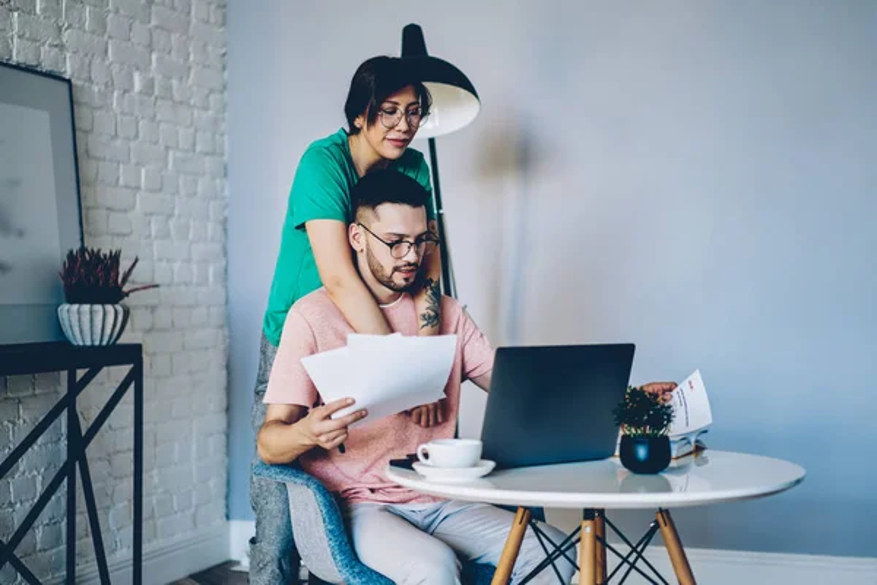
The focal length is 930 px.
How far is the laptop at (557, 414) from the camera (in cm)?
164.9
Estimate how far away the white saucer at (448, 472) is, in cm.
151.7
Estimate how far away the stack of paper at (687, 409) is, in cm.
184.2
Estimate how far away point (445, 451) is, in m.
1.530
